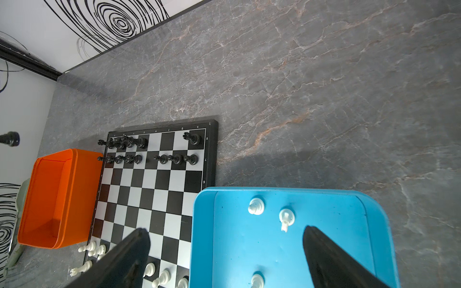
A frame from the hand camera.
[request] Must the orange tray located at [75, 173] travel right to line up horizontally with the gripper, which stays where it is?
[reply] yes
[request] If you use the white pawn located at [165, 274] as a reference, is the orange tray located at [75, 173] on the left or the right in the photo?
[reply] left
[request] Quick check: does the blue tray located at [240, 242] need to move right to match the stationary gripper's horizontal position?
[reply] no
